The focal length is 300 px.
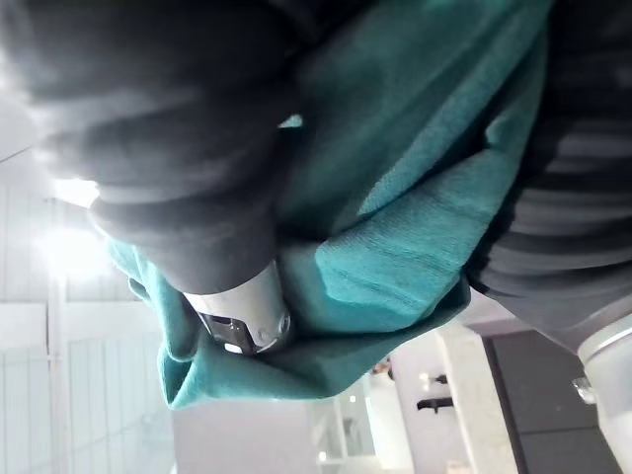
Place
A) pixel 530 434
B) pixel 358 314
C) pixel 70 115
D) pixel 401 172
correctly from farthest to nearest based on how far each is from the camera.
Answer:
pixel 530 434
pixel 358 314
pixel 401 172
pixel 70 115

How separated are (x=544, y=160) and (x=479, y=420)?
1481 mm

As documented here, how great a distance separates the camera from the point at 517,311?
138 millimetres

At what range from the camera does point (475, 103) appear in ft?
0.198

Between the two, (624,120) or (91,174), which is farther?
(624,120)

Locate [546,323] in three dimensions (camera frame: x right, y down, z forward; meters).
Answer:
(0.108, 0.035, 0.135)

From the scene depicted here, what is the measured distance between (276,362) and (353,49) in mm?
90

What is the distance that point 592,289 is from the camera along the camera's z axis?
94mm

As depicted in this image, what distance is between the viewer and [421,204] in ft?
0.204

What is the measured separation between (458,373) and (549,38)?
145.3cm

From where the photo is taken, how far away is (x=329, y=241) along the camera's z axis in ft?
0.240

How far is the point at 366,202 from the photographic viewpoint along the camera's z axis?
81 millimetres

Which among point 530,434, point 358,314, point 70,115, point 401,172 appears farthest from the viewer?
point 530,434

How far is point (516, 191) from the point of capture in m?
0.069

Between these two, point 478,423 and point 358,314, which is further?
point 478,423

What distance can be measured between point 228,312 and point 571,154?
0.117 m

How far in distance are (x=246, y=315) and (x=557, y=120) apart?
0.374ft

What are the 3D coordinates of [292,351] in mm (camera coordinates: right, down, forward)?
(-5, 32, 91)

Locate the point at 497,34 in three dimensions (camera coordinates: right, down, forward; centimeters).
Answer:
(5.1, -5.8, 8.0)

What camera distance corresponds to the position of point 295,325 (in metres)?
0.090

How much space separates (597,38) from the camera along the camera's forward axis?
77mm

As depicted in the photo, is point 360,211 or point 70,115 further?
point 360,211

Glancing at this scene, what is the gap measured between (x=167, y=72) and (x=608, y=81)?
117mm
